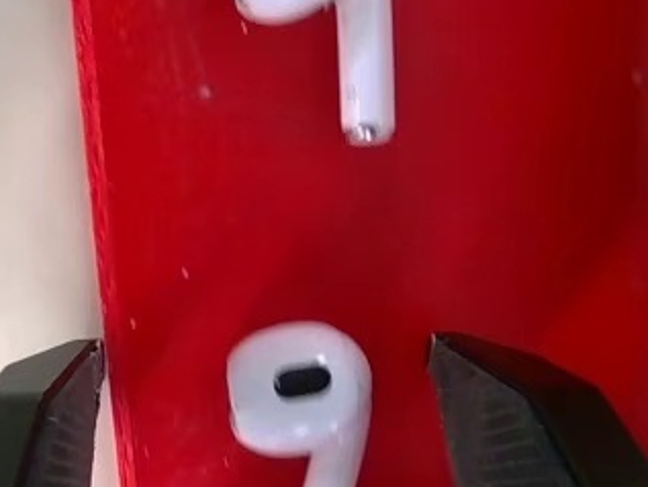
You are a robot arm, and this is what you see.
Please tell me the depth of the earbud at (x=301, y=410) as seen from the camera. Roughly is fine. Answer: Somewhere near 4 in.
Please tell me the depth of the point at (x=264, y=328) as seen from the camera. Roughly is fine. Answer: Somewhere near 4 in.
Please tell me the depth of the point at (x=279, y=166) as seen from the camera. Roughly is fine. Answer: Somewhere near 4 in.
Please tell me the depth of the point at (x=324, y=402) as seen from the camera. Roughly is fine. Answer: Somewhere near 4 in.
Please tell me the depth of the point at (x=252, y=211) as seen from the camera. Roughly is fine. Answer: Somewhere near 4 in.
